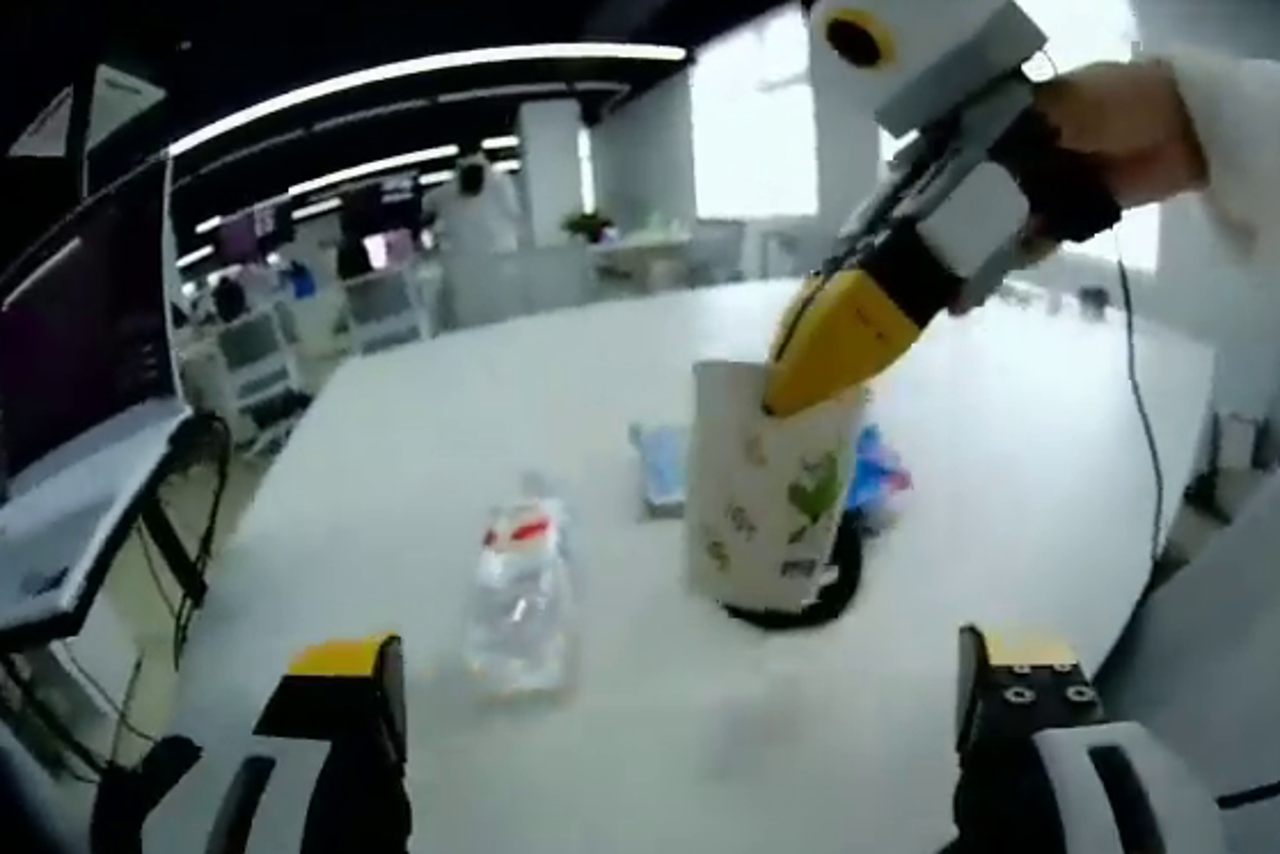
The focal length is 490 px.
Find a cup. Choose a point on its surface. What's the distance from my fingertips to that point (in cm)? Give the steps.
Where the fingertips would meet: pixel (657, 618), depth ≈ 12.4 cm
Cup: pixel (768, 479), depth ≈ 14.9 cm
Ahead = object depth - fingertip depth = 14.9 - 12.4 = 2.5 cm
Right of the fingertips ≈ 3.4 cm
Down from the fingertips ≈ -3.5 cm
Total distance = √(ahead² + right² + down²) = √(2.5² + 3.4² + (-3.5)²) = 5.5 cm
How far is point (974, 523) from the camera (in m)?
0.321
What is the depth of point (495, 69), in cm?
366.5
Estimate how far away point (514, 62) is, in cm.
364.3
